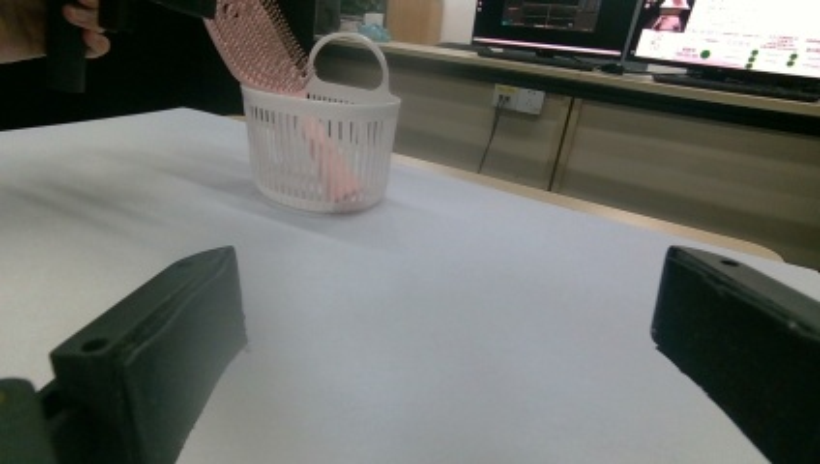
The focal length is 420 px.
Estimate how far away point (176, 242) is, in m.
0.296
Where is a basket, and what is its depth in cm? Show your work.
Pixel: (320, 136)
Edges: (247, 134), (397, 115)
Apparent size = √((397 - 247)² + (134 - 115)²) = 151 px
Actual size ≈ 12.7 cm
Distance from the camera = focal length × actual size / apparent size = 420 × 12.7 / 151 = 35.3 cm
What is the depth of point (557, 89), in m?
1.358
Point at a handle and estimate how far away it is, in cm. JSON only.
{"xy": [64, 33], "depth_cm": 31.6}
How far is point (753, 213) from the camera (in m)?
1.270
